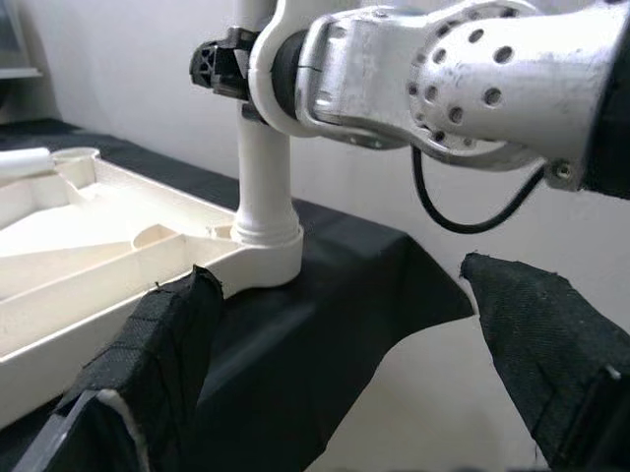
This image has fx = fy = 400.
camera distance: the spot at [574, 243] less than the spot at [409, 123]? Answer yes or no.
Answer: no
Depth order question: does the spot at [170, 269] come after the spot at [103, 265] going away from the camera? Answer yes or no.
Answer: yes
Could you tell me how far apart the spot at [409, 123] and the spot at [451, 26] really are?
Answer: 39 mm
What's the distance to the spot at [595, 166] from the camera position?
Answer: 126 mm
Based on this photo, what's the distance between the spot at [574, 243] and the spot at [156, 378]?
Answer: 436 mm
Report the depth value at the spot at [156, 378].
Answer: 69 mm
